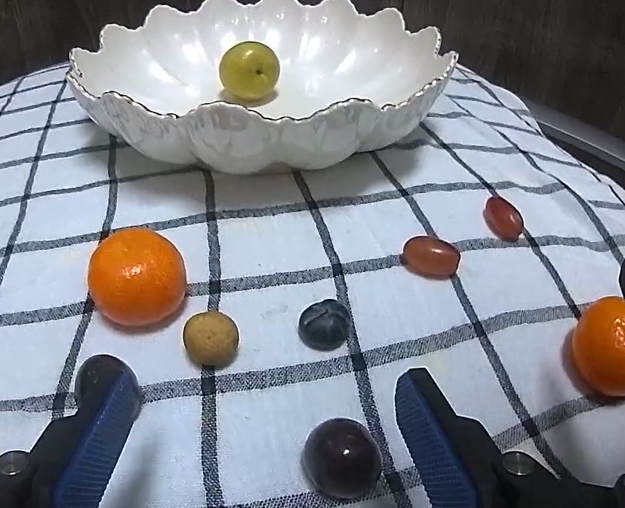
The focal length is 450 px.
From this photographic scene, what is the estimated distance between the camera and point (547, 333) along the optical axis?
197 mm

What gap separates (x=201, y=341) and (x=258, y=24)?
1.146 feet

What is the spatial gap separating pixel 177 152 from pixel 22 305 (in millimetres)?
119

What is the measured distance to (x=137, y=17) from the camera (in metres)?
0.609

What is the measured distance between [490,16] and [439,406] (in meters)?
0.554

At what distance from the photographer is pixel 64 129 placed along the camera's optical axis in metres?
0.322

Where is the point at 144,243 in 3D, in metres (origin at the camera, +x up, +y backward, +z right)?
(0.005, -0.184, -0.072)

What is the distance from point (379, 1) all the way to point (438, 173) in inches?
15.33

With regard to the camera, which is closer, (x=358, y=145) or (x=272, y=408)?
(x=272, y=408)

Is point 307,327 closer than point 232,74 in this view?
Yes

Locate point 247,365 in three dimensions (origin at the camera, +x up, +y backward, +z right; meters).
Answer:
(-0.046, -0.180, -0.027)

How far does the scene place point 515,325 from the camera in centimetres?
20.1

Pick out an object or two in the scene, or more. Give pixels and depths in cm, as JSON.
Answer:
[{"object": "dark round plum", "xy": [340, 457], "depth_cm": 13.4}]

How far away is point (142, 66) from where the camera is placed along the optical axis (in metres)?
0.348

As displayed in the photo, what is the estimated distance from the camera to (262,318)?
0.199m

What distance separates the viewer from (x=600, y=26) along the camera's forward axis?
413 millimetres

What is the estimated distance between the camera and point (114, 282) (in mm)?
172

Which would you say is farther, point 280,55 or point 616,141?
point 616,141
